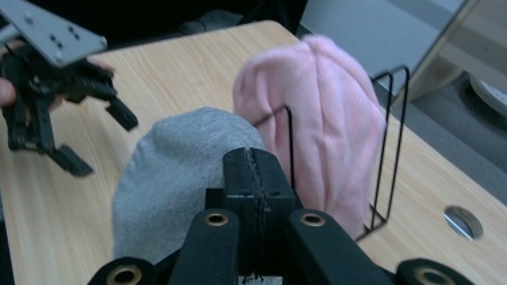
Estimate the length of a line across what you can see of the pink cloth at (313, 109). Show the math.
Real size ≈ 13.8 cm
Opposite edges: (270, 51), (369, 186)
Apparent size = sqrt((369 - 270)^2 + (186 - 51)^2) = 167 px
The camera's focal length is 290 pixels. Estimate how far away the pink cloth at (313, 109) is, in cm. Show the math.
Distance from the camera = focal length * real size / apparent size = 290 * 13.8 / 167 = 24.0 cm
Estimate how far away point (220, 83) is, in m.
0.52
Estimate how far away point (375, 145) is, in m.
0.24
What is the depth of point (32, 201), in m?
0.35
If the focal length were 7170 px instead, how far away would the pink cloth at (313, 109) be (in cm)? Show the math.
Distance from the camera = focal length * real size / apparent size = 7170 * 13.8 / 167 = 592.5 cm
